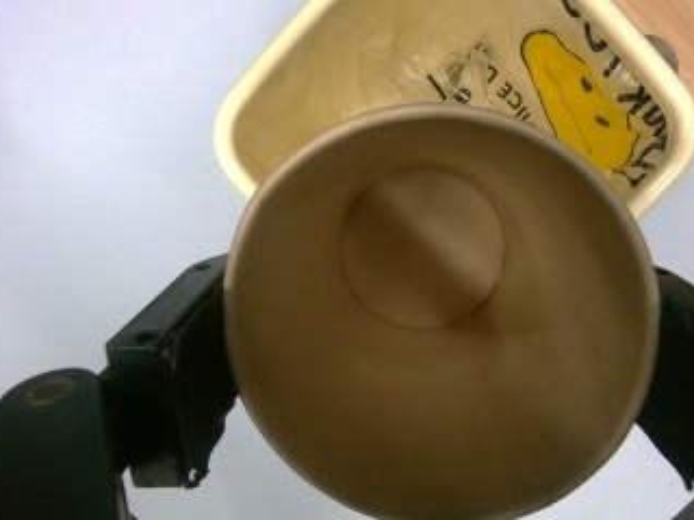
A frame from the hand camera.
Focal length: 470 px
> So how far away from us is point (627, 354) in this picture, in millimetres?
About 76 millimetres.
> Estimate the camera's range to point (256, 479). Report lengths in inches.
I'd say 14.2 inches.
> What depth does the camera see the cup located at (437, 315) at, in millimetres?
The cup located at (437, 315) sits about 159 millimetres away.
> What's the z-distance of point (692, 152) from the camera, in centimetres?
18.1 centimetres or so.
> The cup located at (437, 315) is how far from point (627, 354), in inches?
3.3 inches
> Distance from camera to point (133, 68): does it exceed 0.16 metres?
Yes
